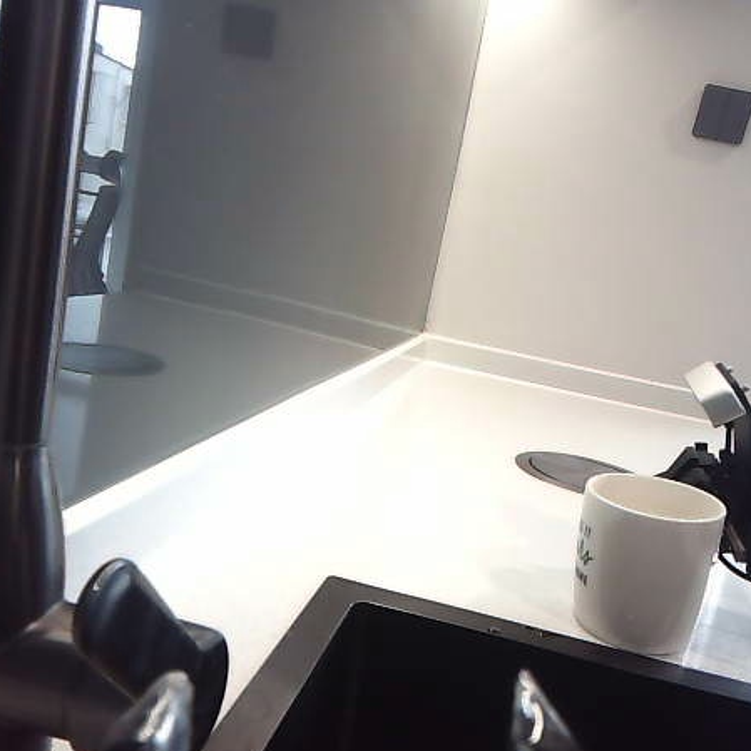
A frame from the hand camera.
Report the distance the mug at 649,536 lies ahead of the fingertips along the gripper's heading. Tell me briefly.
30.3 centimeters in the pointing direction.
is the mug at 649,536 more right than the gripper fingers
Yes
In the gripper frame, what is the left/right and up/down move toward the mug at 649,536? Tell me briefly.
Shift 14.4 centimeters to the right and 21.6 centimeters down.
